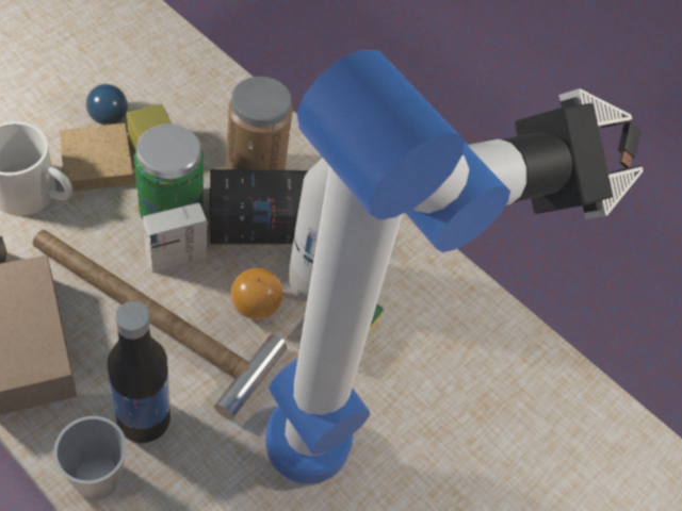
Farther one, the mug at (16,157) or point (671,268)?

point (671,268)

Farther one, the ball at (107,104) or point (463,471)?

the ball at (107,104)

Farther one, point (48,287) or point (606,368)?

point (606,368)

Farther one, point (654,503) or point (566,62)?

point (566,62)

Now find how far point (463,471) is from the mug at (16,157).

68.8 cm

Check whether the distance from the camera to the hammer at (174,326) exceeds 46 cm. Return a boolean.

true

